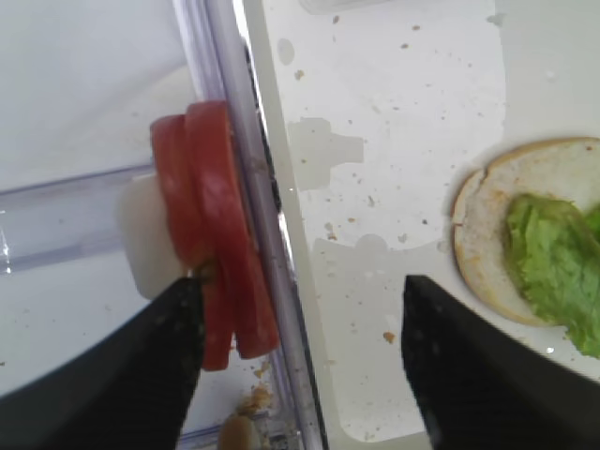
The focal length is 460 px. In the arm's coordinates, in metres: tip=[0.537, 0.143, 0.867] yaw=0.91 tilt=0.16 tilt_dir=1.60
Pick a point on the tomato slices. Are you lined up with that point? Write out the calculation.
Tomato slices: pixel (211, 235)
Going straight down, the gripper lands at: (277, 215)
Gap right in the image ~ -0.025 m
Gap up in the image ~ 0.011 m (measured parallel to the ground, though from here the point appears below the landing spot)
Image right, in the arm's axes = (cos(yaw), sin(yaw)) = (cos(0.91), sin(0.91)) = (0.614, 0.790)
Image up, in the arm's axes = (-sin(yaw), cos(yaw)) = (-0.790, 0.614)
Move = gap right * image right + gap up * image up = -0.025 * (0.614, 0.790) + 0.011 * (-0.790, 0.614) = (-0.024, -0.013) m
Target = tip + move = (0.537, 0.143) + (-0.024, -0.013) = (0.513, 0.130) m
Distance to move = sqrt((-0.024)**2 + (-0.013)**2) = 0.027 m
Lined up (within 0.02 m)? 0.027 >= 0.02, so no
